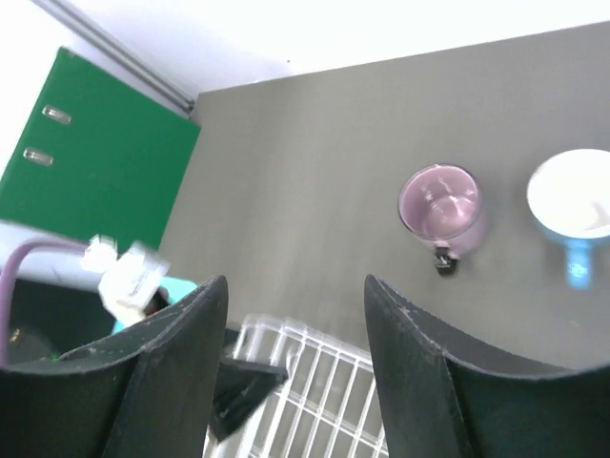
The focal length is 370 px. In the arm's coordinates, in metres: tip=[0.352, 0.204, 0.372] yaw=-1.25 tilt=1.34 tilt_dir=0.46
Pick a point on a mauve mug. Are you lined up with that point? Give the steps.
Mauve mug: at (441, 200)
Spot straight below the gripper: (455, 360)
Error right in the image ~ 0.016 m (measured in the arm's xy plane; from this camera angle, the point appears left of the landing spot)
Error up in the image ~ 0.199 m
Image right, in the arm's axes = (cos(yaw), sin(yaw)) = (cos(-1.25), sin(-1.25)) = (0.315, -0.949)
Image up, in the arm's axes = (-sin(yaw), cos(yaw)) = (0.949, 0.315)
Move = error right * image right + error up * image up = 0.016 * (0.315, -0.949) + 0.199 * (0.949, 0.315) = (0.194, 0.048) m
Target = tip + move = (0.352, 0.204) + (0.194, 0.048) = (0.546, 0.252) m
Length of the move = sqrt(0.194**2 + 0.048**2) = 0.200 m
Lined up (within 0.02 m)? 0.200 >= 0.02, so no
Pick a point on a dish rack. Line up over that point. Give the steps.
Dish rack: at (325, 414)
Spot straight below the gripper: (455, 360)
Error right in the image ~ -0.174 m
Error up in the image ~ -0.058 m
Image right, in the arm's axes = (cos(yaw), sin(yaw)) = (cos(-1.25), sin(-1.25)) = (0.315, -0.949)
Image up, in the arm's axes = (-sin(yaw), cos(yaw)) = (0.949, 0.315)
Move = error right * image right + error up * image up = -0.174 * (0.315, -0.949) + (-0.058) * (0.949, 0.315) = (-0.110, 0.147) m
Target = tip + move = (0.352, 0.204) + (-0.110, 0.147) = (0.242, 0.351) m
Length of the move = sqrt((-0.110)**2 + 0.147**2) = 0.184 m
Lined up to begin with (within 0.02 m)? 0.184 >= 0.02, so no
